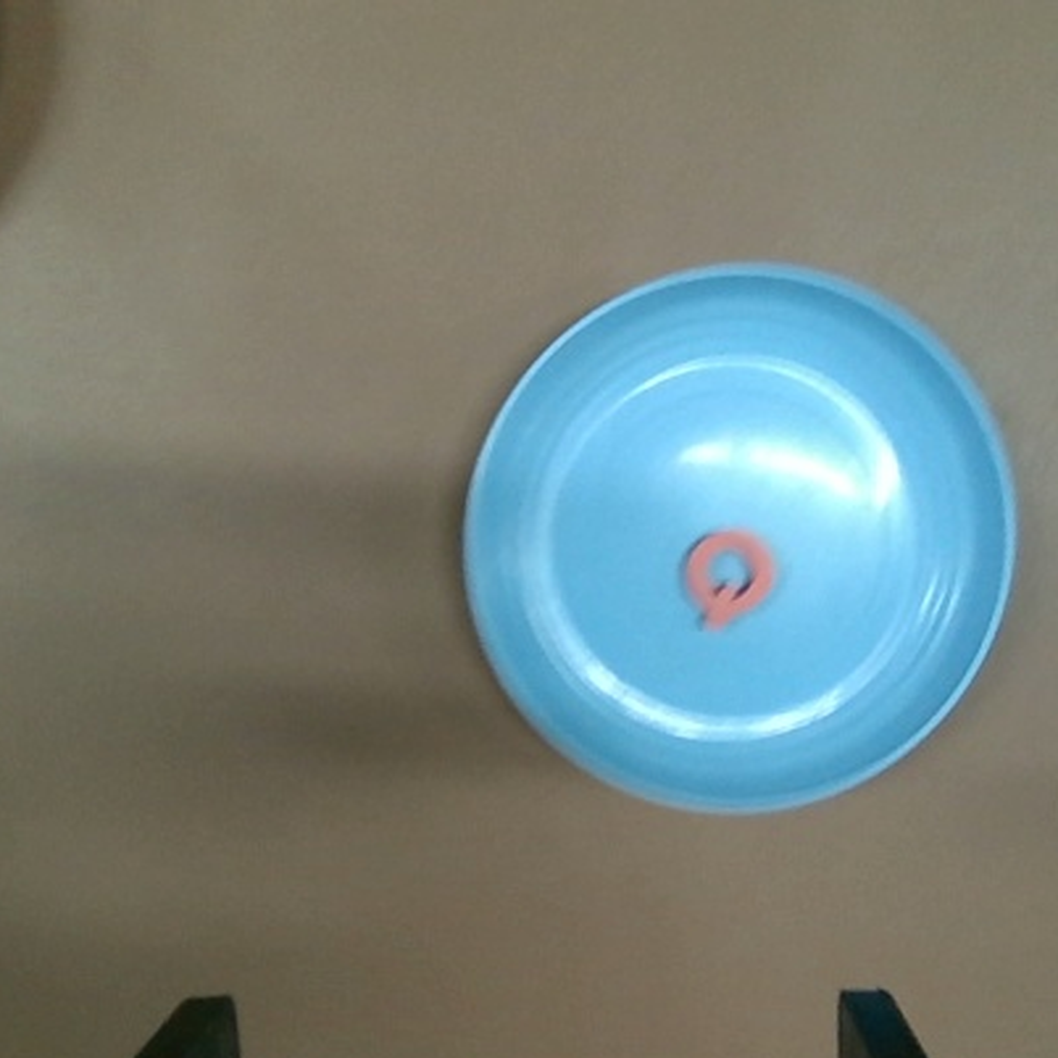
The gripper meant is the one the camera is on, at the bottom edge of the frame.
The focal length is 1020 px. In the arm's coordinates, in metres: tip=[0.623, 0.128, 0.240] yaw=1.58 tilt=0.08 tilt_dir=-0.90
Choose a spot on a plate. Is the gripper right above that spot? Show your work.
Plate: pixel (867, 446)
Spot straight below the gripper: (611, 693)
Offset right in the picture ≈ 0.096 m
Offset up in the picture ≈ 0.092 m
Picture right, in the arm's axes = (cos(yaw), sin(yaw)) = (cos(1.58), sin(1.58)) = (-0.009, 1.000)
Picture up, in the arm's axes = (-sin(yaw), cos(yaw)) = (-1.000, -0.009)
Move = offset right * picture right + offset up * picture up = 0.096 * (-0.009, 1.000) + 0.092 * (-1.000, -0.009) = (-0.093, 0.095) m
Target = tip + move = (0.623, 0.128) + (-0.093, 0.095) = (0.530, 0.223) m
Length of the move = sqrt((-0.093)^2 + 0.095^2) = 0.133 m
Lined up (within 0.02 m)? 0.133 >= 0.02, so no
